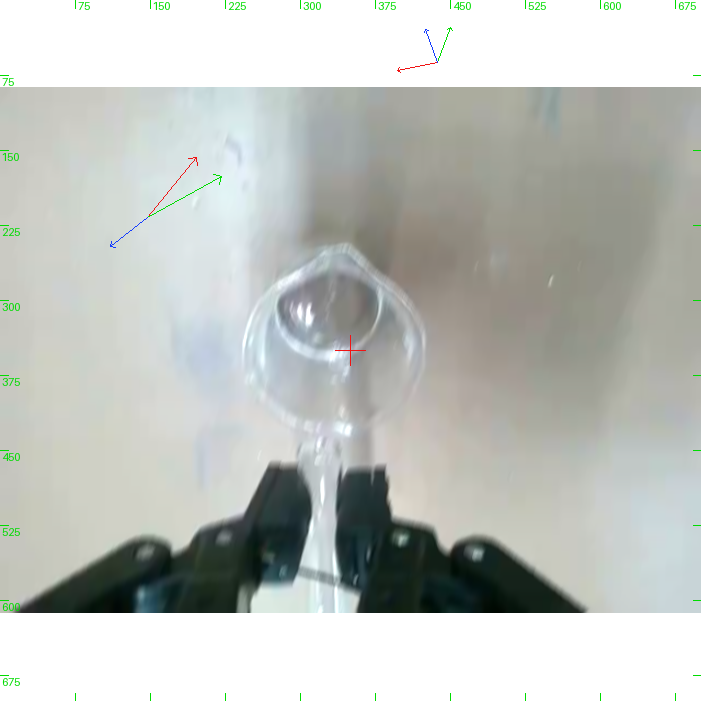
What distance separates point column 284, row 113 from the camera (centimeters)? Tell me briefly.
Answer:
Roughly 23.3 cm.
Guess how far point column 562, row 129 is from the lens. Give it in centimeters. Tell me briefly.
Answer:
24.7 cm from the camera.
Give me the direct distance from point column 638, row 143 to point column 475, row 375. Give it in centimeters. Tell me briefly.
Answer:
~17.2 cm
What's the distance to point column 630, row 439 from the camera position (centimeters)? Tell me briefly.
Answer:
Roughly 32.9 cm from the viewpoint.
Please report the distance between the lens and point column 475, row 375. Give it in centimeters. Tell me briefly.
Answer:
Maybe 29.9 cm.
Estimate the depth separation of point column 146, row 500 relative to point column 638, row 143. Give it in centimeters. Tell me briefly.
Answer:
by 6.2 cm
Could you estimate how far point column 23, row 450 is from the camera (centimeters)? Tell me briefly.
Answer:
About 29.2 cm.
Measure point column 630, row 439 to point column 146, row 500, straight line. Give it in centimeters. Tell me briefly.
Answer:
Around 37.4 cm.
